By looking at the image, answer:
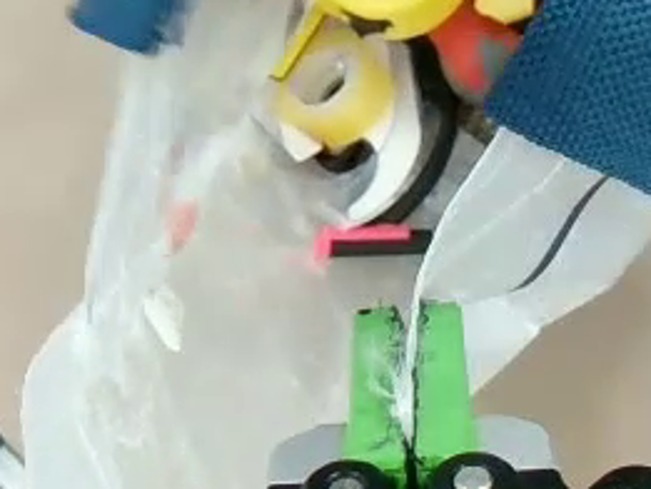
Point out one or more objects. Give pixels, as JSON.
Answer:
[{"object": "dark blue handle", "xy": [649, 36]}]

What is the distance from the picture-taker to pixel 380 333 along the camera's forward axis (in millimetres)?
146

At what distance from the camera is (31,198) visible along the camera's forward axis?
0.430 m

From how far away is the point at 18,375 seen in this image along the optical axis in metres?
0.435

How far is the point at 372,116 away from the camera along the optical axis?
36.6 cm

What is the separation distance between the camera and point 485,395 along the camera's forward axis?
0.392m

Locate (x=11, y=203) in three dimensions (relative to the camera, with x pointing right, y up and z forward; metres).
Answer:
(-0.157, 0.018, 0.432)

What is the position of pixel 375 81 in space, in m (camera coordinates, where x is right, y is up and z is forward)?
(0.020, 0.066, 0.362)

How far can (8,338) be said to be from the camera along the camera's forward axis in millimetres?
435

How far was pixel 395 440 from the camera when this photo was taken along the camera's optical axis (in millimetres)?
123

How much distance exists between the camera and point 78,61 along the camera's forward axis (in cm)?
42.3
